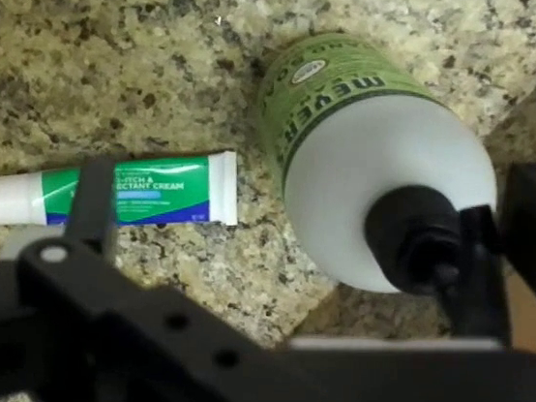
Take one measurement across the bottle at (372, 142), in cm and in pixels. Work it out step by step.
Physical size ≈ 6.0 cm
Edges: (286, 214), (431, 94)
Size in pixels = √((431 − 286)² + (214 − 94)²) = 188 px
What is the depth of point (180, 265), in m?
0.364
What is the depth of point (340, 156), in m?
0.214
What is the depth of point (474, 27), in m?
0.326
